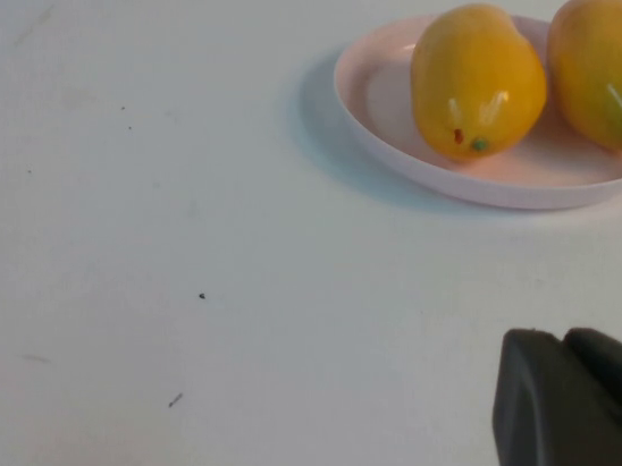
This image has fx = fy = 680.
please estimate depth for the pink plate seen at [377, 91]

~40.6 cm

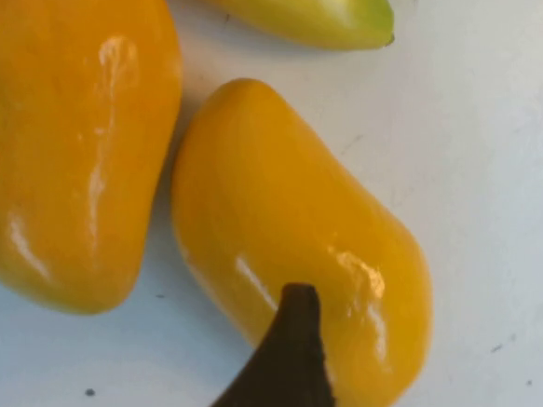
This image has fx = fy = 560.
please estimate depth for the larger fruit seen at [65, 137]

~13.9 cm

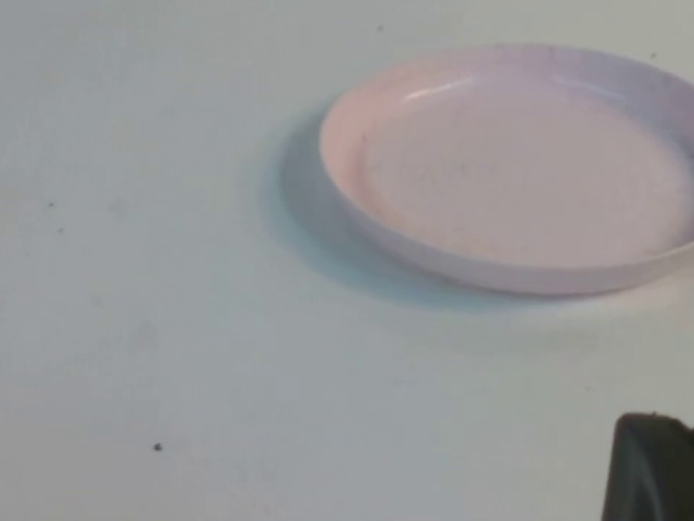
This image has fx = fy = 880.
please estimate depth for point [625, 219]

~36.7 cm

